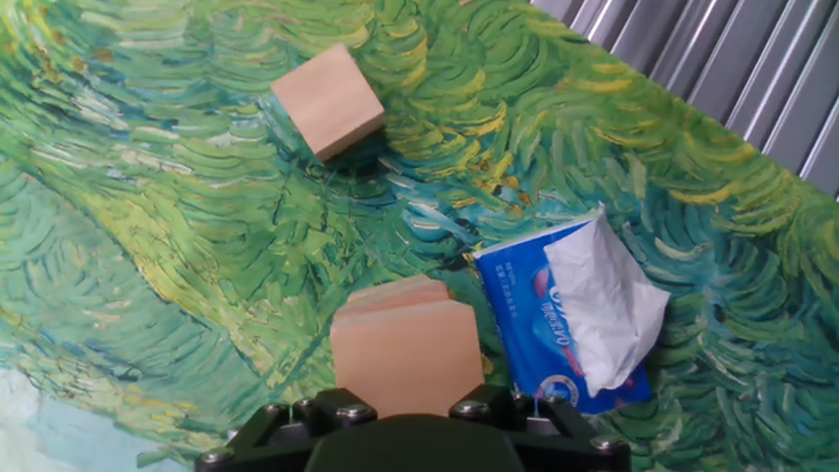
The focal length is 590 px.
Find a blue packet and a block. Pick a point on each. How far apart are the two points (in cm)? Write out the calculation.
Blue packet: pixel (511, 262), depth ≈ 44.2 cm
Block: pixel (324, 93), depth ≈ 42.4 cm
Difference across the image ≈ 18.4 cm
Depth difference = 44.2 - 42.4 = 1.8 cm
Distance = √(difference across the image² + depth difference²) = √(18.4² + 1.8²) = 18.5 cm
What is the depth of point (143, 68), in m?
0.469
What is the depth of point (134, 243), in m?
0.464
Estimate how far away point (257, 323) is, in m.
0.469
